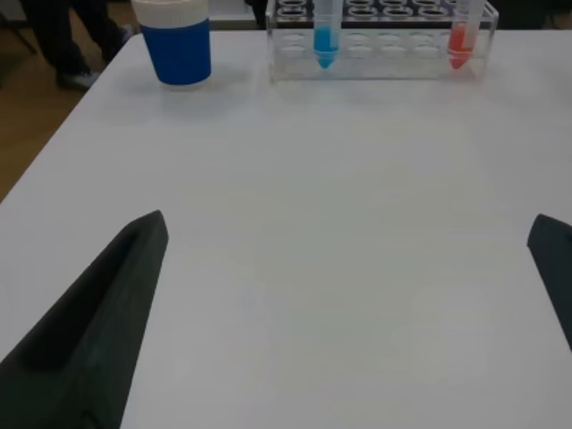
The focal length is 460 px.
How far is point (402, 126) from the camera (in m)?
0.444
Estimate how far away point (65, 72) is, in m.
2.093
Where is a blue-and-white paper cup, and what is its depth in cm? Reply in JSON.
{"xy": [171, 10], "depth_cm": 43.4}
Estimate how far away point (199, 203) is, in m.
0.359
